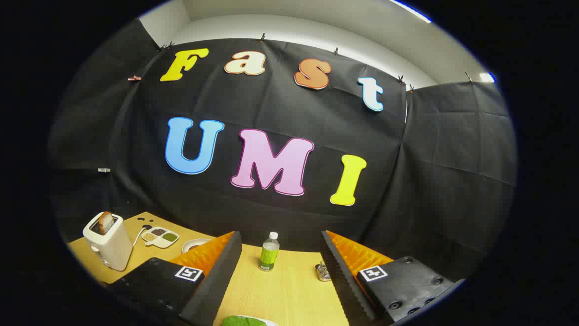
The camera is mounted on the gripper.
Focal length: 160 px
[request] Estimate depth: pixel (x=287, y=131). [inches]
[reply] about 29.7 in
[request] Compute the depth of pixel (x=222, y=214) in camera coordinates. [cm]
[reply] about 72.7 cm
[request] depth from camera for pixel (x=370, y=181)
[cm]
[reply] about 81.3 cm
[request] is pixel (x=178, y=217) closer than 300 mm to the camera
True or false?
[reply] false
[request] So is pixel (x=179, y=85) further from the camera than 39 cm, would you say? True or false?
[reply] true
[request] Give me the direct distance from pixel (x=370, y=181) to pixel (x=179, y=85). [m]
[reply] about 1.261 m
